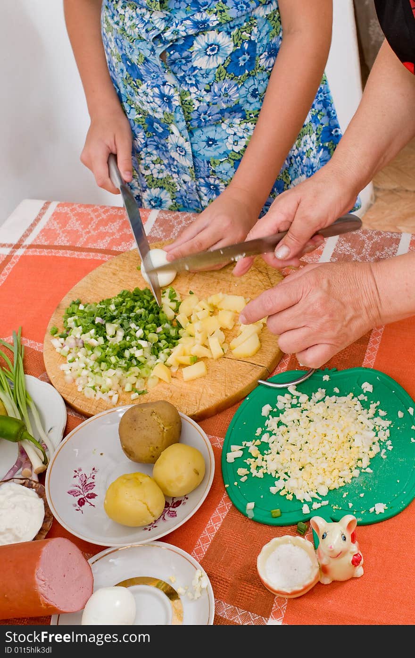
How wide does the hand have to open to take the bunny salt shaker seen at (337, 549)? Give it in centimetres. Approximately 4.1 cm.
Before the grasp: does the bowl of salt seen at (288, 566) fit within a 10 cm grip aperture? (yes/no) Yes.
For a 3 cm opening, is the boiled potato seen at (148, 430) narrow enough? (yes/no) No.
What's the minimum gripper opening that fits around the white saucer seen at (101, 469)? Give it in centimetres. Approximately 18.3 cm.
